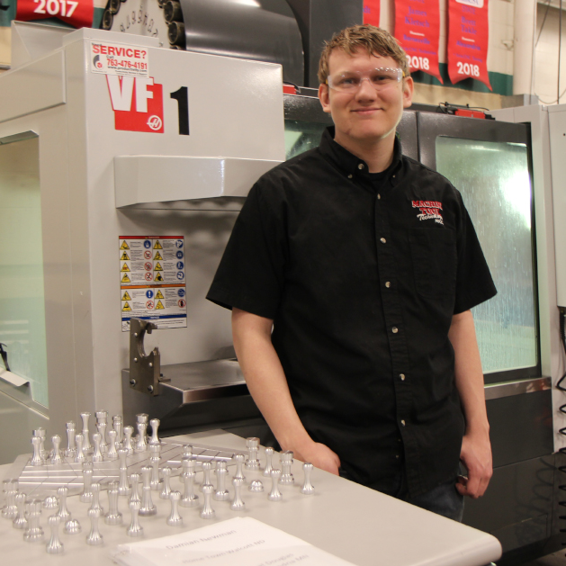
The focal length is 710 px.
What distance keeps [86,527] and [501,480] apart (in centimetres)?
171

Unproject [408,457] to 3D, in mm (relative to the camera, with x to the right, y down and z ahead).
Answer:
(238, 330, 1339)

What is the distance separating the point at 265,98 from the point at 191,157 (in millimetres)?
299

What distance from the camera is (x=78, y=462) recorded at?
1.14m

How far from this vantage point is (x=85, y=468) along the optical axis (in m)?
1.06

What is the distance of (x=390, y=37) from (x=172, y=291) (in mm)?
696

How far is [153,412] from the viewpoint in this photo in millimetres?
1418

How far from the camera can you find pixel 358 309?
1.35 m

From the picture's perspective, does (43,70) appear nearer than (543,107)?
Yes

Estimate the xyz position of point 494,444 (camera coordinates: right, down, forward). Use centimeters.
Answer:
(69, 52, 229)

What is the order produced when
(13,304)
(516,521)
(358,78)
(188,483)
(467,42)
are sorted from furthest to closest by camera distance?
1. (467,42)
2. (516,521)
3. (13,304)
4. (358,78)
5. (188,483)

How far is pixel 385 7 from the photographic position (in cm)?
438

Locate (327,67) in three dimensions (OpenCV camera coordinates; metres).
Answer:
(0.09, -0.43, 1.41)

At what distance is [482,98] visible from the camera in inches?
192

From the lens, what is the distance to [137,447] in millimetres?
1215

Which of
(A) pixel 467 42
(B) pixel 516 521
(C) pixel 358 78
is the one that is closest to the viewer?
(C) pixel 358 78

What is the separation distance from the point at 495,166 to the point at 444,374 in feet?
4.29

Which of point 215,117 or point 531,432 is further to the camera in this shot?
point 531,432

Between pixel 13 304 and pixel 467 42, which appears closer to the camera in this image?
pixel 13 304

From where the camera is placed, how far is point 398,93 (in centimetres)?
135

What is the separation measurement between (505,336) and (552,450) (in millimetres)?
427

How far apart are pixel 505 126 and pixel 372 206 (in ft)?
4.17

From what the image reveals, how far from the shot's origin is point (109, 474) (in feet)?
3.59
